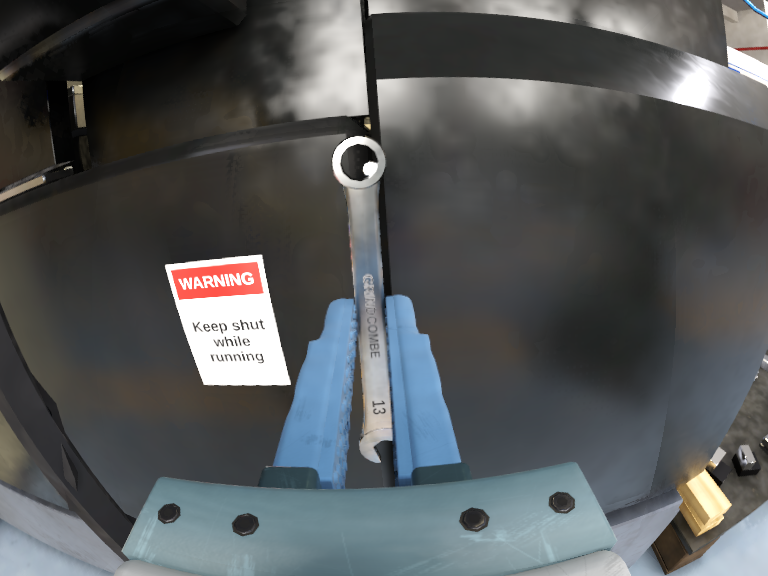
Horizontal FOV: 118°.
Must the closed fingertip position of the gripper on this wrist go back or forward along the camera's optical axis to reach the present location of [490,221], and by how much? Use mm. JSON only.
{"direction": "forward", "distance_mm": 68}

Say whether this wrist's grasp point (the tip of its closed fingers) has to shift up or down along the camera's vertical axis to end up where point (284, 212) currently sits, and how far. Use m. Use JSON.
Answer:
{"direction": "up", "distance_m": 0.061}

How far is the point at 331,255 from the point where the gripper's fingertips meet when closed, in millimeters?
88

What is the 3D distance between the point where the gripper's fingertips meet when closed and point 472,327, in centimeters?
12.4

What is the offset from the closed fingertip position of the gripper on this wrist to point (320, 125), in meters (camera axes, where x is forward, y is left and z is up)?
(0.048, 0.034, 0.114)

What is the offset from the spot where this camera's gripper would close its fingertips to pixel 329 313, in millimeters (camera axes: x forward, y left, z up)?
(-17, 16, 1)

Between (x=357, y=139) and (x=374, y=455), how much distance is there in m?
0.165

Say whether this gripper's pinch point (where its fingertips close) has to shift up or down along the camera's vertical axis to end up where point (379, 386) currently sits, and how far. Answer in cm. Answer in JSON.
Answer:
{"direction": "down", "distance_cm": 3.7}

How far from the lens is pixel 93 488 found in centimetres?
11.9

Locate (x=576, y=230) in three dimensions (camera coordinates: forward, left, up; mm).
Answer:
(238, -136, 41)

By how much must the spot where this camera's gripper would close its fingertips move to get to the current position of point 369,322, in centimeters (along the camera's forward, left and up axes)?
(-0.2, 0.1, -0.4)

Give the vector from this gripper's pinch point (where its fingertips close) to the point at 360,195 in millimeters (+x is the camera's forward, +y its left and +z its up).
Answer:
(-23, 3, 48)

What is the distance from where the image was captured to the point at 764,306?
0.269m

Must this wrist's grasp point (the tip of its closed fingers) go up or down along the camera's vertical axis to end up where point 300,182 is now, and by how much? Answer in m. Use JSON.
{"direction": "up", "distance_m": 0.078}

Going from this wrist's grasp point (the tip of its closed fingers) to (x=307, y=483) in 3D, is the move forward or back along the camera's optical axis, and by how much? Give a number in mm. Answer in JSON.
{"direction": "back", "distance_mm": 101}

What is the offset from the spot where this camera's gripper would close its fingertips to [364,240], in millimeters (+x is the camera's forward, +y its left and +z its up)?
(-16, 2, 31)

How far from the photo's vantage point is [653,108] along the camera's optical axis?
19.9cm

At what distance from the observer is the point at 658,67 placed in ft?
0.709
